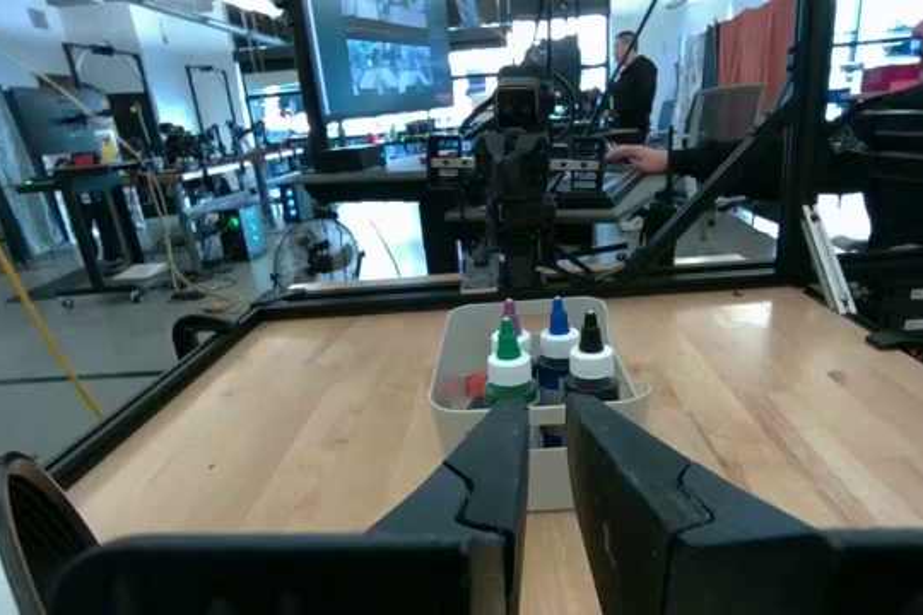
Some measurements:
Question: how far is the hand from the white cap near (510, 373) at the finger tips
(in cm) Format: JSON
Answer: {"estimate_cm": 23.4}

